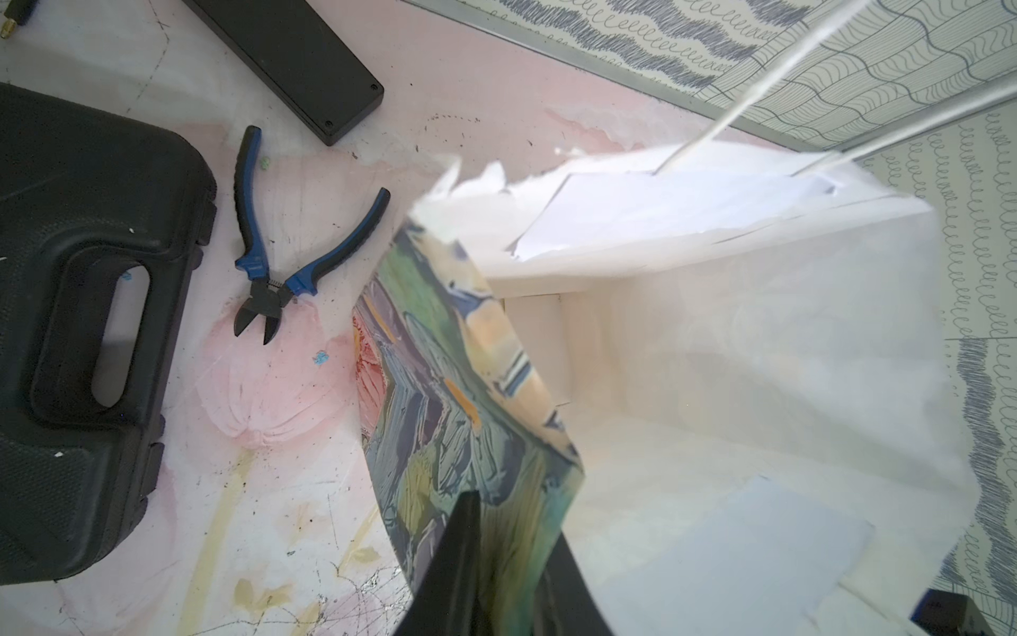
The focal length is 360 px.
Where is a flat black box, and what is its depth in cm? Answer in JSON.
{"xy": [298, 61], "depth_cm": 28.2}
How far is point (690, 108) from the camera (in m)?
0.52
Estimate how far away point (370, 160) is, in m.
0.32
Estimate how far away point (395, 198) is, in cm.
32.2
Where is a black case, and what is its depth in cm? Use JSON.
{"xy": [82, 329], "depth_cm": 20.7}
